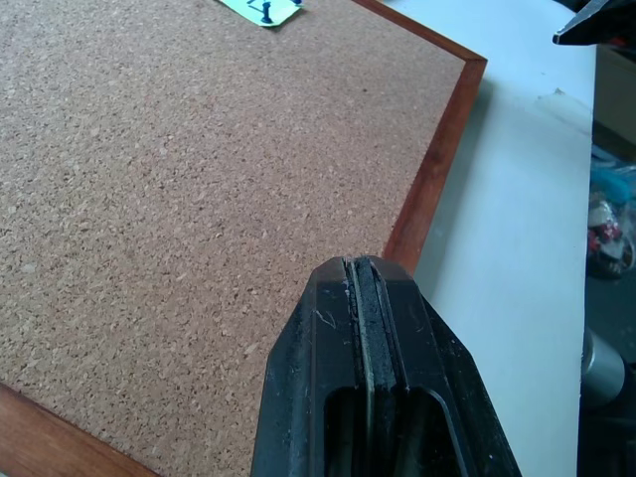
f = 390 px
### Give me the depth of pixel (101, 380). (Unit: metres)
0.125 metres

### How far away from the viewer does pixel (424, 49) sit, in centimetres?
28.6 centimetres

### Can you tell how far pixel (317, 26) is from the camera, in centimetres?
25.7 centimetres

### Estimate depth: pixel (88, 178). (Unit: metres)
0.163 metres

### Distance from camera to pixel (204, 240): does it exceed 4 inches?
Yes

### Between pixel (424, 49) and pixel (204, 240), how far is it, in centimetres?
22.6 centimetres

